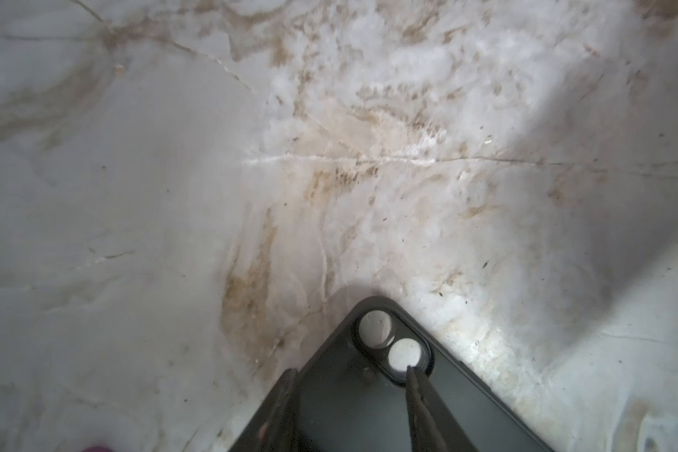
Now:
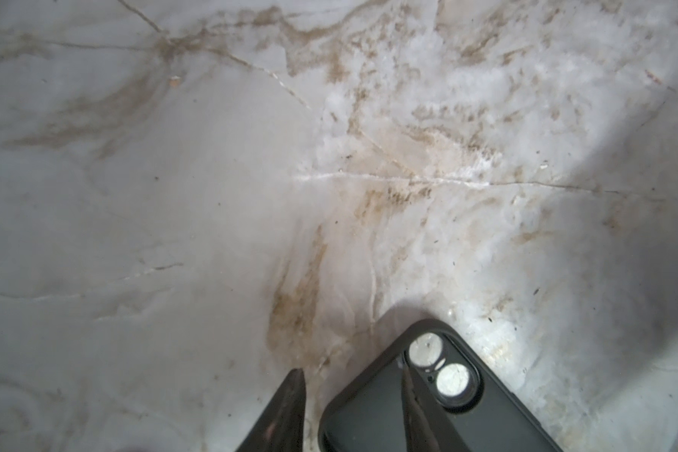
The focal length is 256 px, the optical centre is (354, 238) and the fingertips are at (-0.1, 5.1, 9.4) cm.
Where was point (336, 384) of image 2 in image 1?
[290, 365]
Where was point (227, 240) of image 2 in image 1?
[177, 226]
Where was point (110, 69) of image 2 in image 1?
[53, 59]
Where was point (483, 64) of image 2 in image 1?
[425, 43]
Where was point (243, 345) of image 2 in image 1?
[196, 330]
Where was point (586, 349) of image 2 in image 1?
[536, 319]
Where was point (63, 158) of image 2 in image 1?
[9, 150]
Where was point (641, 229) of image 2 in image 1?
[585, 199]
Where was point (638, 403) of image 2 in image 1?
[589, 370]
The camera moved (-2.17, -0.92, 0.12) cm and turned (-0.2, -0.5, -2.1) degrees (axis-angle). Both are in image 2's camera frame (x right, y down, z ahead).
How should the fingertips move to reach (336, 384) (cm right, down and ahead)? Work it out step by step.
In image 1: (290, 365)
Lens distortion: small
Corrected for the turn = (290, 365) rotated by (0.2, 0.5, 2.1) degrees = (288, 361)
Disparity in x = 288 - 336 = -48 px
Pixels from centre = 288 - 354 = -66 px
Depth = (focal length * move right - pixels from centre * move ahead) / disparity = (256 * (-2.17) - (-66) * 0.12) / (-48) = (-555.52 - (-7.92)) / (-48) = -547.6 / (-48) = 11.4 cm
Right of the camera ≈ -0.8 cm
Down from the camera ≈ 6.0 cm
From the fingertips = (right, down, depth) - fingertips = (-0.8, 6.0, 11.4) - (-0.1, 5.1, 9.4) = (-0.7, 0.9, 2.0) cm
Would closing now pinch that exact spot? maybe
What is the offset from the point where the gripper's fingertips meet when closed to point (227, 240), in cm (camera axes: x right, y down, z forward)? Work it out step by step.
In image 1: (177, 226)
Lens distortion: small
Corrected for the turn = (177, 226) rotated by (0.2, 0.5, 2.1) degrees = (181, 219)
Disparity in x = 181 - 227 = -46 px
Pixels from centre = 181 - 354 = -173 px
Depth = (focal length * move right - pixels from centre * move ahead) / disparity = (256 * (-2.17) - (-173) * 0.12) / (-46) = (-555.52 - (-20.76)) / (-46) = -534.76 / (-46) = 11.6 cm
Right of the camera = (x - centre x) * depth / focal length = (227 - 354) * 11.6 / 256 = -5.8 cm
Down from the camera = (y - centre y) * depth / focal length = (240 - 238) * 11.6 / 256 = 0.1 cm
From the fingertips = (right, down, depth) - fingertips = (-5.8, 0.1, 11.6) - (-0.1, 5.1, 9.4) = (-5.7, -5.0, 2.2) cm
Would closing now pinch that exact spot? no
